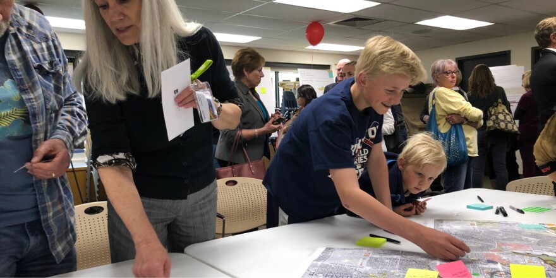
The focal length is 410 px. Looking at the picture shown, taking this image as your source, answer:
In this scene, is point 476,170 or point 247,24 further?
point 247,24

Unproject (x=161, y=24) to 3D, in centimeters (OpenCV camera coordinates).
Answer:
(-29, -28, 100)

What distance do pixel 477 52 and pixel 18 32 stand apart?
883 centimetres

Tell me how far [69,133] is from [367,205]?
87 centimetres

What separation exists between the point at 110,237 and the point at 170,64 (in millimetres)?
506

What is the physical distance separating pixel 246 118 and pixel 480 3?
4.29 meters

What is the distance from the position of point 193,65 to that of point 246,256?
0.54 m

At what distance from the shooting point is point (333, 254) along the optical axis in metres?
1.09

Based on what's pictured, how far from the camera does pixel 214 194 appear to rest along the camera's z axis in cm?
122

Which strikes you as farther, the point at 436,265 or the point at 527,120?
the point at 527,120

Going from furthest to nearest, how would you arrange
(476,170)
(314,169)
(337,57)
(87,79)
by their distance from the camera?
(337,57) > (476,170) > (314,169) > (87,79)

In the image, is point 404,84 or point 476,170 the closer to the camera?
point 404,84

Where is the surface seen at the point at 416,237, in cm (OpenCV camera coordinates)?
(37, 27, 109)

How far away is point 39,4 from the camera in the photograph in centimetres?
488

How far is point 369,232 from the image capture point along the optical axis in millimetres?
1321

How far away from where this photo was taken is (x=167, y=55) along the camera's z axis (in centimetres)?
102

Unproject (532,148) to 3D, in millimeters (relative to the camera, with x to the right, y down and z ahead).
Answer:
(2575, 93, 4102)

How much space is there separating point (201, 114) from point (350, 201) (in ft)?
1.66

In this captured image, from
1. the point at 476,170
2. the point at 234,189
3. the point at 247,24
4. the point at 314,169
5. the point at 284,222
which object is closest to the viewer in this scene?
the point at 314,169

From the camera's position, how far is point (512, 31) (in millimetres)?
7422

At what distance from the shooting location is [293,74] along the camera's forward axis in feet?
31.4

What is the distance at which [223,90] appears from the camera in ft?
3.85

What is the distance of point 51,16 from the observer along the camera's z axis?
5.48 meters
